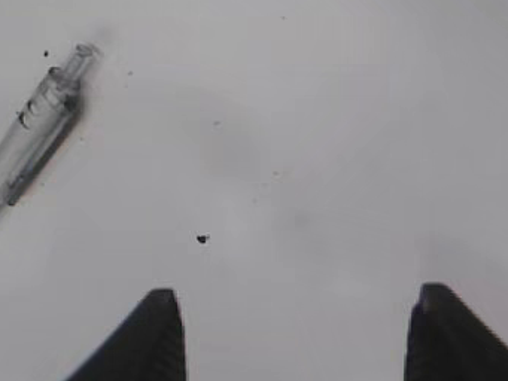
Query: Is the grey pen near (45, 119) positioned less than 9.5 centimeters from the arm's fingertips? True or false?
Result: false
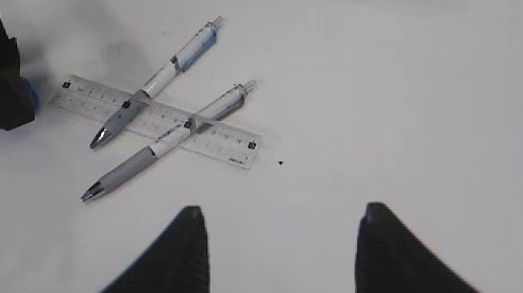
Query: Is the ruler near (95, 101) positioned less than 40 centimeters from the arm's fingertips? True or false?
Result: true
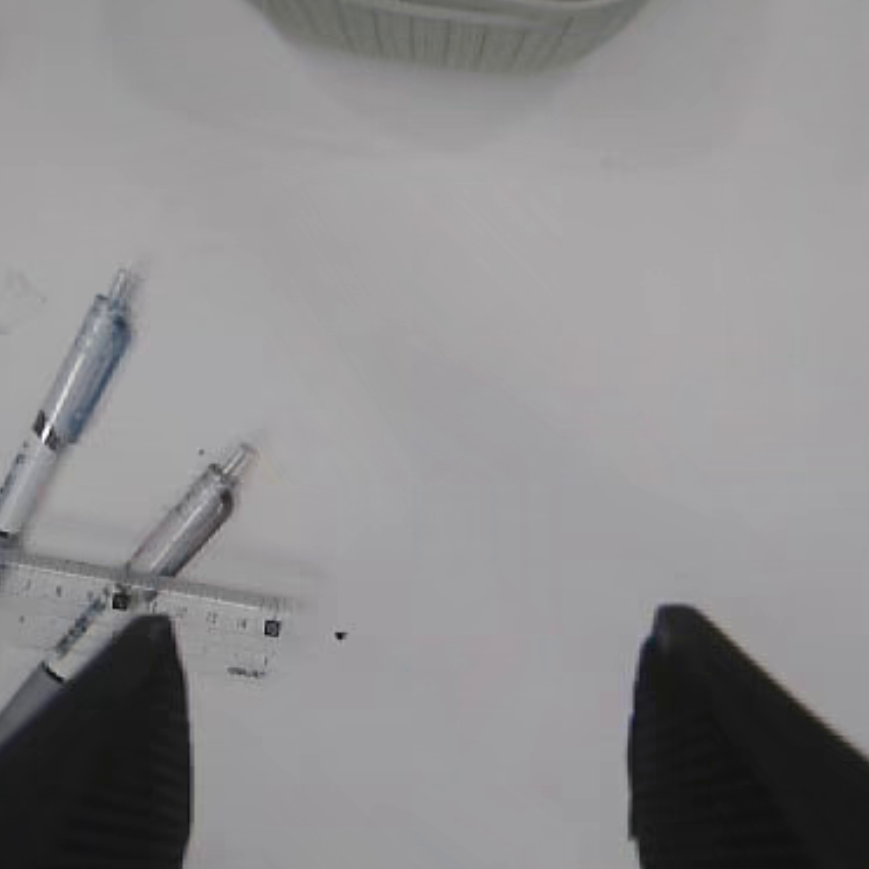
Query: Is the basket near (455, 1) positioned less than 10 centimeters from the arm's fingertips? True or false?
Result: false
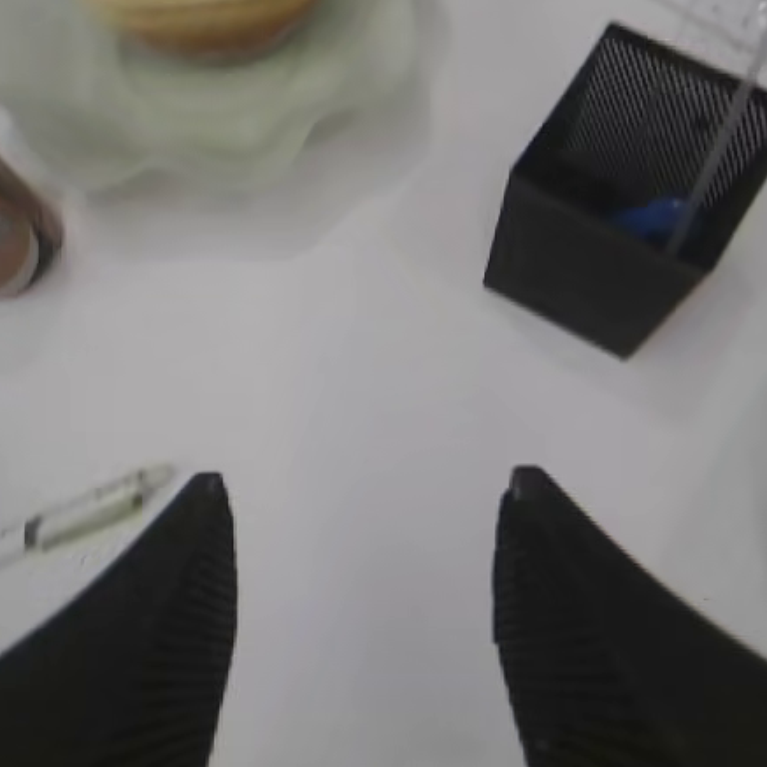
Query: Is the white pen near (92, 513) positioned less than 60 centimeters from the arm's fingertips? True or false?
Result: true
